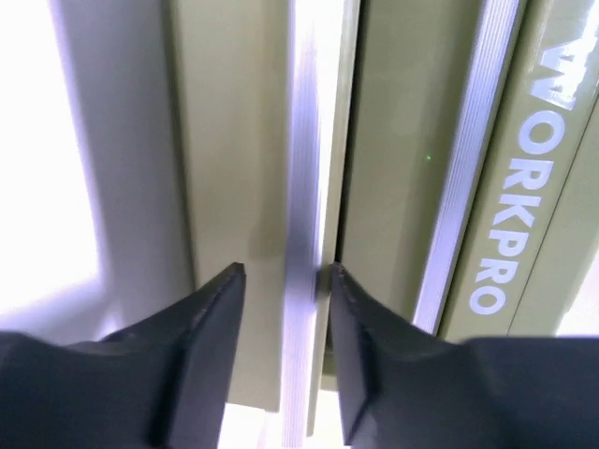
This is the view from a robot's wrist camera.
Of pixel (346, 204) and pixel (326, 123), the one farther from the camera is pixel (346, 204).
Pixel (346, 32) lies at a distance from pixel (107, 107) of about 7.7 cm.
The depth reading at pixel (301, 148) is 11.9 cm.
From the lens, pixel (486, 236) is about 17.4 cm away.
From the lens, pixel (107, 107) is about 11.4 cm away.
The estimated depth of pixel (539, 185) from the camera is 16.0 cm.
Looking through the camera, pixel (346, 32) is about 10.4 cm away.
